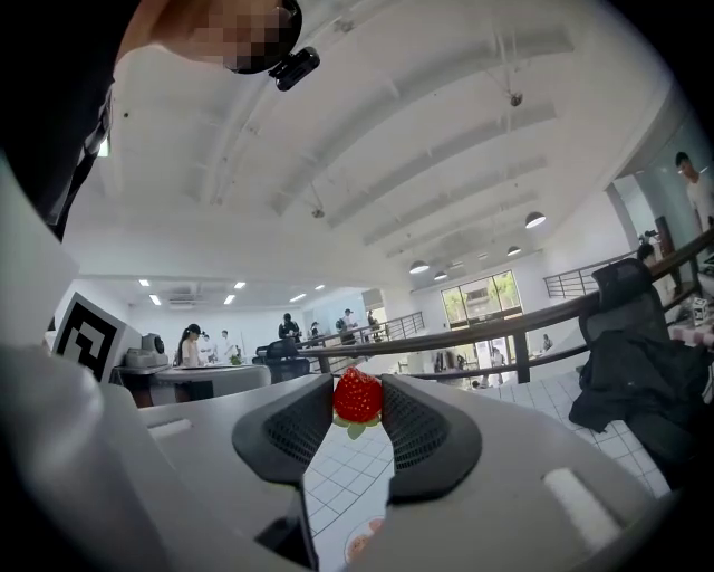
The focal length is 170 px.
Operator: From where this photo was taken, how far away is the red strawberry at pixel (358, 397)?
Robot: about 0.1 meters
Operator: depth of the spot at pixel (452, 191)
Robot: about 3.5 meters
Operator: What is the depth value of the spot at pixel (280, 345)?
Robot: about 1.4 meters
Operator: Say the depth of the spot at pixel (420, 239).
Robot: about 5.0 meters
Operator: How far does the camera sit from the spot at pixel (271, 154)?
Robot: about 1.9 meters
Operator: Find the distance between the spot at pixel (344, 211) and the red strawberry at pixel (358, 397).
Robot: about 4.0 meters
